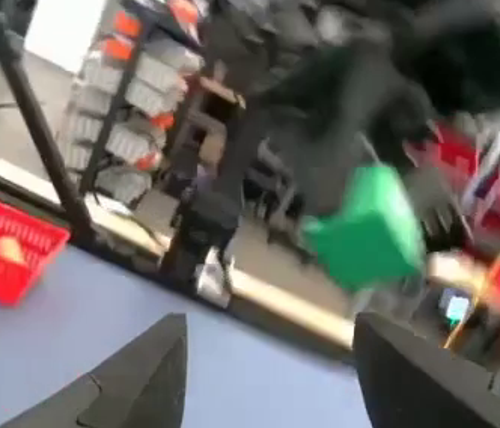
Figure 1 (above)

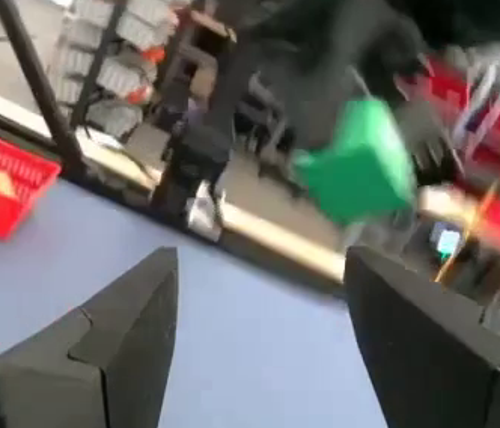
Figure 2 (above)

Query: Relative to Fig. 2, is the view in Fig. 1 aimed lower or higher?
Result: higher
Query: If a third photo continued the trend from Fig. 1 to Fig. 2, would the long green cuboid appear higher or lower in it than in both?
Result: higher
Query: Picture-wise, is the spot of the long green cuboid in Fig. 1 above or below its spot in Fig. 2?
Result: below
